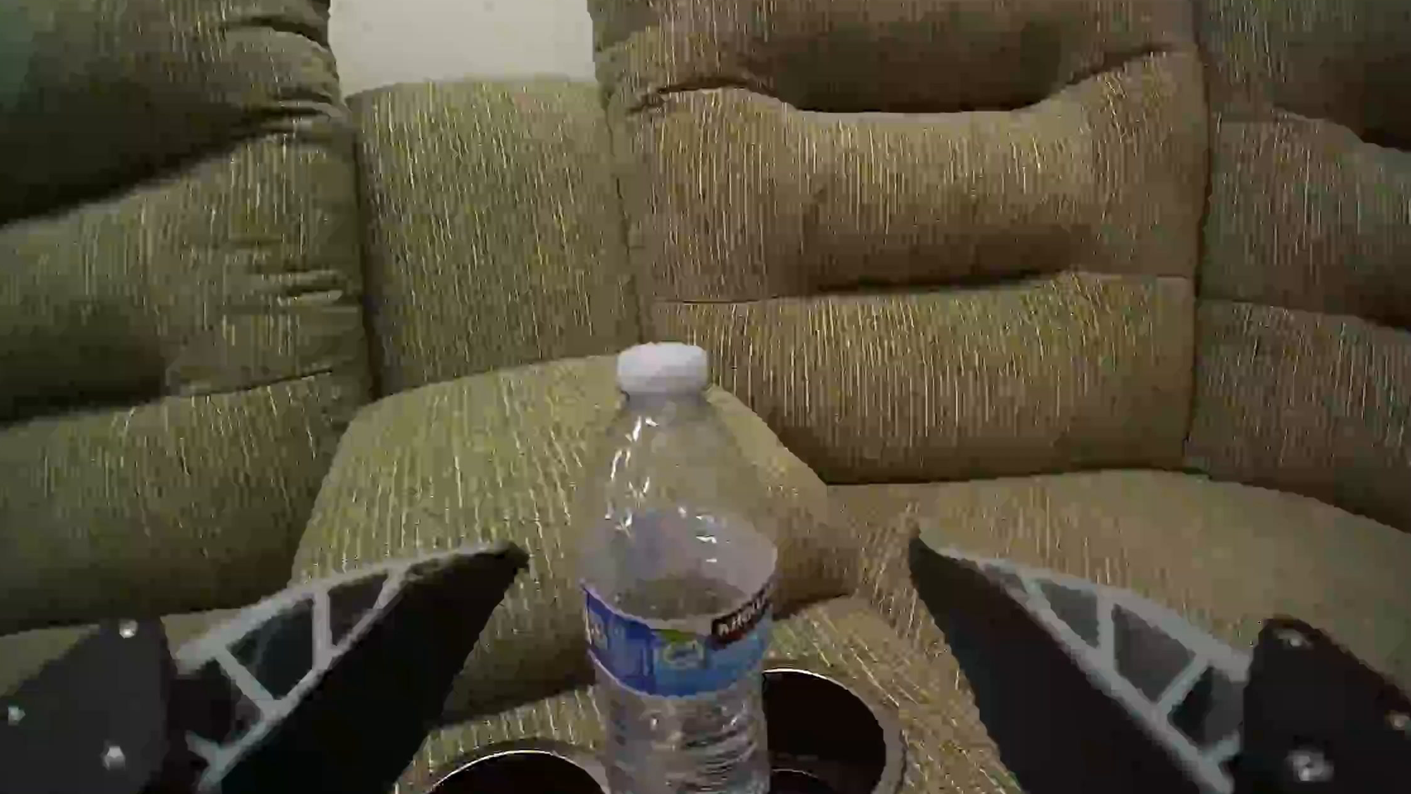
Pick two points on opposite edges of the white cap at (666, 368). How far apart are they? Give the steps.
Actual size ≈ 2.7 cm
Edges: (616, 370), (707, 368)
Apparent size = sqrt((707 - 616)^2 + (370 - 368)^2) = 91 px
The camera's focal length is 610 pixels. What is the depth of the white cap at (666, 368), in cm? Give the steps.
Depth = focal length * actual size / apparent size = 610 * 2.7 / 91 = 18.1 cm
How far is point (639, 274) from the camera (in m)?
0.704
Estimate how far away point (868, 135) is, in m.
0.636
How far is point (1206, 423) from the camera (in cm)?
63.0
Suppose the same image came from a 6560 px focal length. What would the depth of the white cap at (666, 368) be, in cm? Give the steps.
Depth = focal length * actual size / apparent size = 6560 * 2.7 / 91 = 194.6 cm
